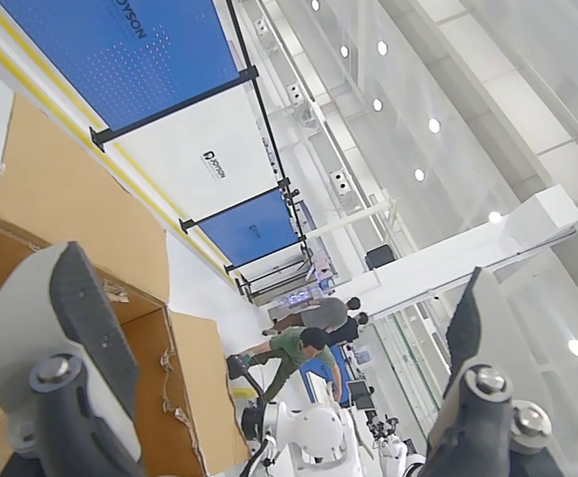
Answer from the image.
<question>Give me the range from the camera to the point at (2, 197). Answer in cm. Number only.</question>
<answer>29.3</answer>
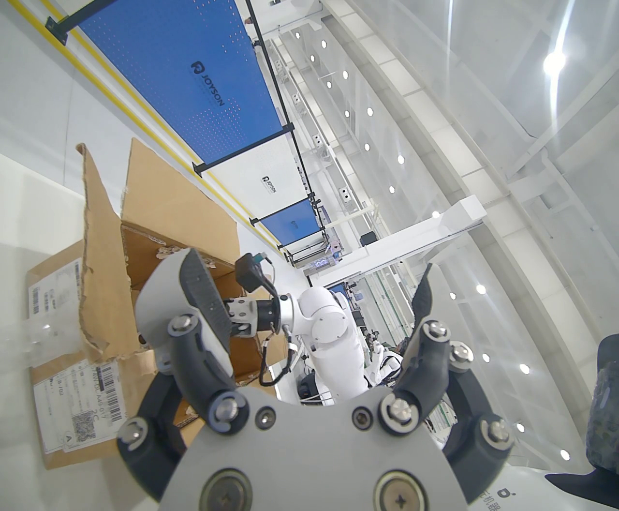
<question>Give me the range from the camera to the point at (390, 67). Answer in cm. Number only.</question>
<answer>632.2</answer>
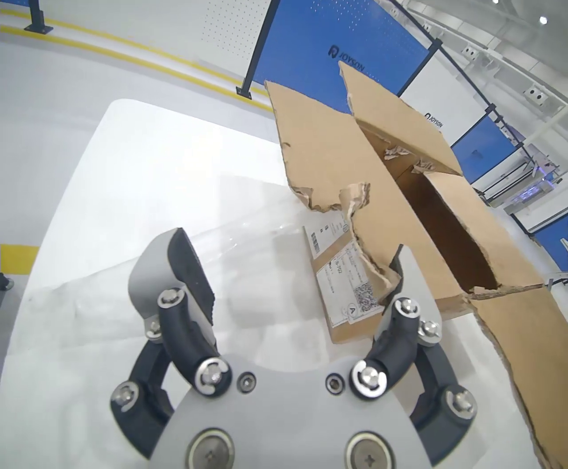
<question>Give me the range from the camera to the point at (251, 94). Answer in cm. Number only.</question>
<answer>192.3</answer>
